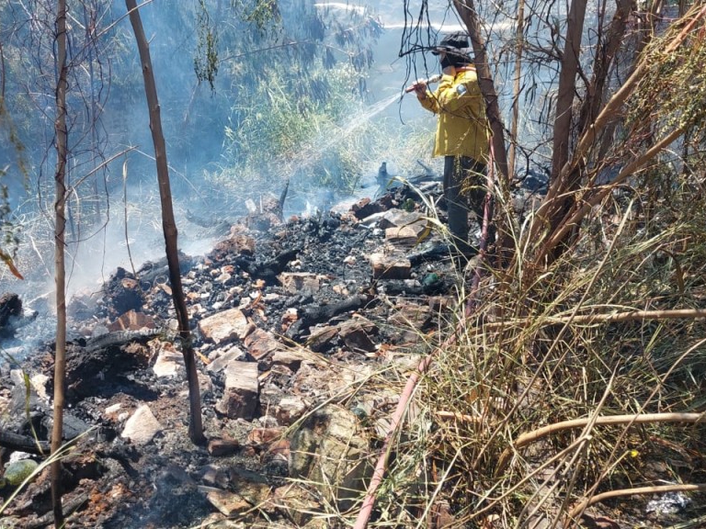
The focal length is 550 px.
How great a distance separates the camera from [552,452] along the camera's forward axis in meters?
2.14

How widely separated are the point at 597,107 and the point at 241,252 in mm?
4524

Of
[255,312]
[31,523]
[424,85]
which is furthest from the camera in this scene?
[255,312]

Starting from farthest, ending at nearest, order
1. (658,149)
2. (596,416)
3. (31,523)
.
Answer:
(31,523)
(658,149)
(596,416)

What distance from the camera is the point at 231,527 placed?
2.24 metres

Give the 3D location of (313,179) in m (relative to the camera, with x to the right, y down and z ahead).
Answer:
(-0.69, -1.45, 9.34)

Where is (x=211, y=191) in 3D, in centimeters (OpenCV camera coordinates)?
(-255, -132, 973)

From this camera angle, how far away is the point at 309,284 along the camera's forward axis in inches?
222

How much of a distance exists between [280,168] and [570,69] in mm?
7279

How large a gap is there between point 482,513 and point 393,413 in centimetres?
45

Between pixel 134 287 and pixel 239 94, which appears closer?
pixel 134 287

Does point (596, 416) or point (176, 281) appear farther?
point (176, 281)

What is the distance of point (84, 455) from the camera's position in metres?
2.85

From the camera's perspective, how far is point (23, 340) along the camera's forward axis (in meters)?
5.30

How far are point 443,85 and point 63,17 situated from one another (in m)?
3.15

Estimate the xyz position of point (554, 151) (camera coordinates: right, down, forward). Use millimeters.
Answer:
(968, -548, 2713)

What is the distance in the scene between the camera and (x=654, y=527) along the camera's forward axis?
2019 mm

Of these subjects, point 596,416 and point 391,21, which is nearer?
point 596,416

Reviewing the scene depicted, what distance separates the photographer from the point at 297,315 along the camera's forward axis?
5.07 m

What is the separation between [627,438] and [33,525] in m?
2.59

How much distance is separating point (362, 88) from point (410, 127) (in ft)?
4.67

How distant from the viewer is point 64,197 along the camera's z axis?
2.12 m

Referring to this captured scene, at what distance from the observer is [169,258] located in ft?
8.92
